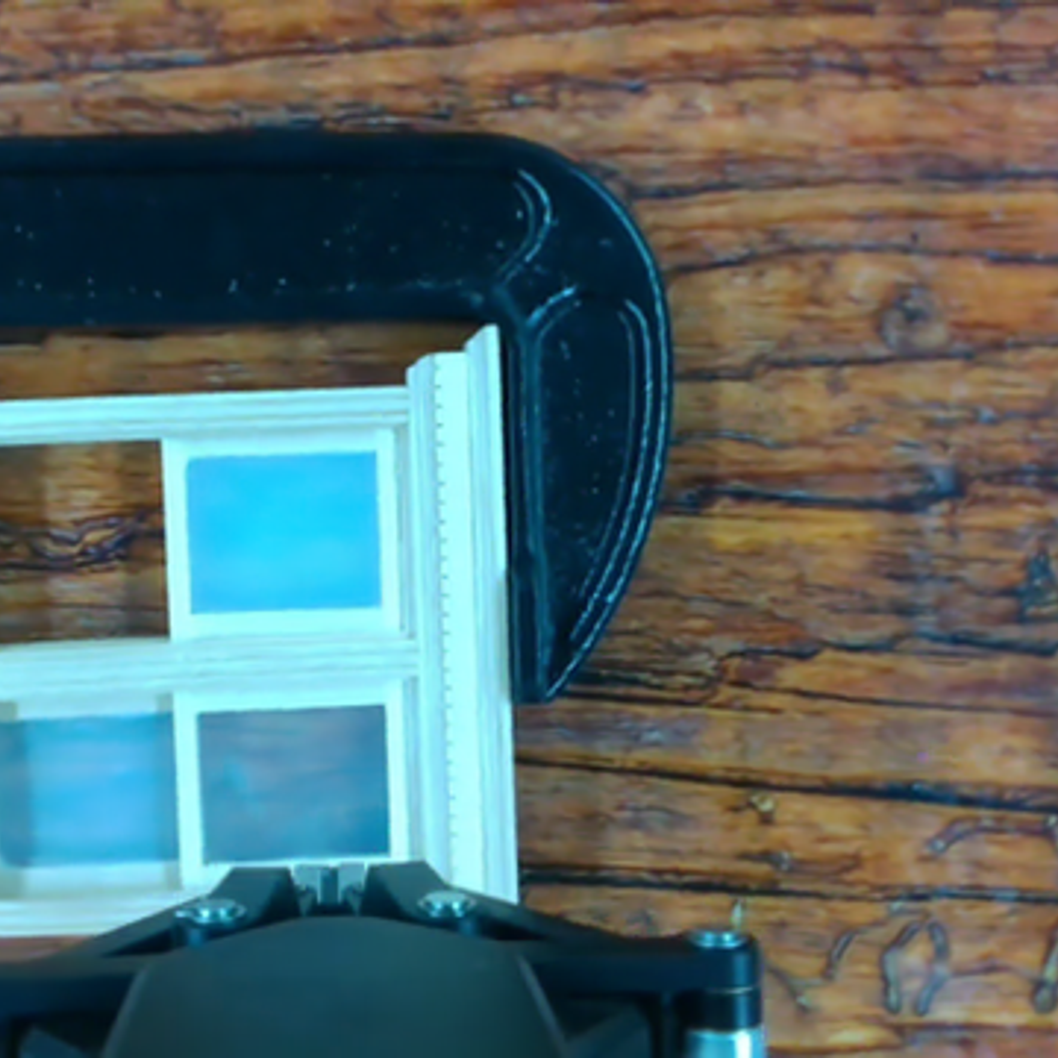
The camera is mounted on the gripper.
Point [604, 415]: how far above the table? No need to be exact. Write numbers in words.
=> Fifteen millimetres
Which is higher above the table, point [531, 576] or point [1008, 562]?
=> Point [531, 576]
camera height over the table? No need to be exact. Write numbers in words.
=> Three hundred forty-three millimetres
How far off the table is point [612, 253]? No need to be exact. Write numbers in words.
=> Fifteen millimetres
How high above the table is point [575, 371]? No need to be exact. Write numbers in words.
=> Fifteen millimetres
